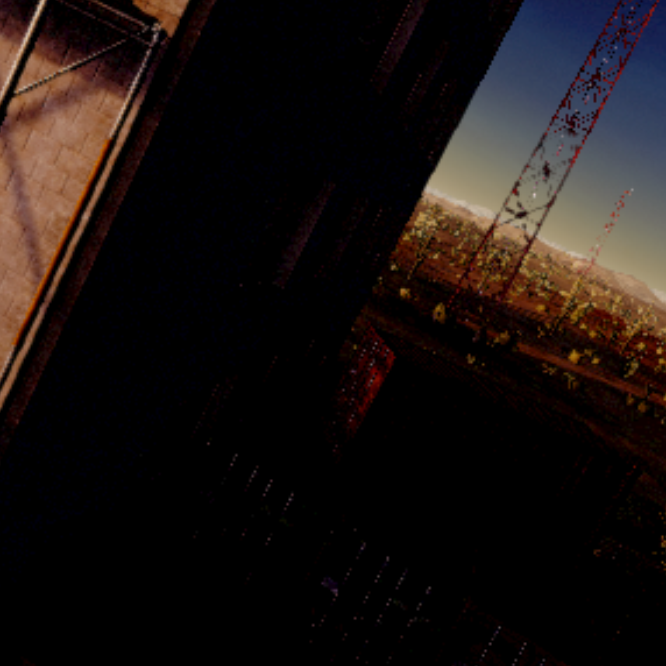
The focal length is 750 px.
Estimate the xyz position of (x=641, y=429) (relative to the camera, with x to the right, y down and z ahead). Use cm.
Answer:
(3082, 914, 7921)

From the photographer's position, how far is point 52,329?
6.86m

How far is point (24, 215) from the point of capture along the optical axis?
261 inches

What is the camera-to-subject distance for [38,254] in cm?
665

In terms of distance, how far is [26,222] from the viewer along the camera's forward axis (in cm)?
664

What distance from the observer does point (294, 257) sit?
45.8 feet

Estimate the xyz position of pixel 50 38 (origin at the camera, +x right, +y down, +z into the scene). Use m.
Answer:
(-2.59, -2.71, 6.40)

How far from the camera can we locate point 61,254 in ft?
20.7

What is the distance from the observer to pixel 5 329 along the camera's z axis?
6.79m

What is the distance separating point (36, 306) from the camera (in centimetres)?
641

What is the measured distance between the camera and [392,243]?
25.5 m
